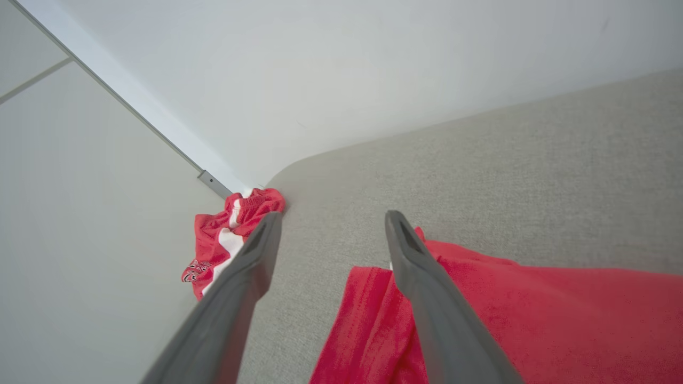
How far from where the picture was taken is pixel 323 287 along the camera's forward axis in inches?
9.57

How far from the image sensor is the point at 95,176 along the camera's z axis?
0.815 metres

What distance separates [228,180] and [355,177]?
90.4 cm

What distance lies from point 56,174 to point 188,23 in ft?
2.050

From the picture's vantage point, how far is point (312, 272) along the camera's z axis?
10.47 inches

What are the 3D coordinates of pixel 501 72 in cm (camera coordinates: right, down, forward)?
(24.2, -21.3, 39.1)

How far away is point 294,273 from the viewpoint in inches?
11.22

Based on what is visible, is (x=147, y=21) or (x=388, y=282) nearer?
(x=388, y=282)

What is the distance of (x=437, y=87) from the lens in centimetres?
45.3

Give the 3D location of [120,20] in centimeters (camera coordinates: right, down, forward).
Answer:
(-62.1, -53.3, 68.6)

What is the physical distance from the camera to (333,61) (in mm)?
504

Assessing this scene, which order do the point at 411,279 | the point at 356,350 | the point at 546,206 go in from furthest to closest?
the point at 546,206 > the point at 356,350 > the point at 411,279

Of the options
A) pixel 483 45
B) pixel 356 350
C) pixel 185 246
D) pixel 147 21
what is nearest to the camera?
pixel 356 350

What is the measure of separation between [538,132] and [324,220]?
0.227m

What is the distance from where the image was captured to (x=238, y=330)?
2.70 inches

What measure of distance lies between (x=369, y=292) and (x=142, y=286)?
1.019 m

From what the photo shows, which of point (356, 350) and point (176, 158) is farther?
point (176, 158)

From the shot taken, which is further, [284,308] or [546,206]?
[284,308]

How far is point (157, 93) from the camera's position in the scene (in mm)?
880

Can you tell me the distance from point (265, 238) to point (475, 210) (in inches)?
6.57

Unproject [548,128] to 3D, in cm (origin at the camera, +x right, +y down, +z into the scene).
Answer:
(17.2, -7.0, 21.4)

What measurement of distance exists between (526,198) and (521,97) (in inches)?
12.60

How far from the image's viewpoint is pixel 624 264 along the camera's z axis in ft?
0.408
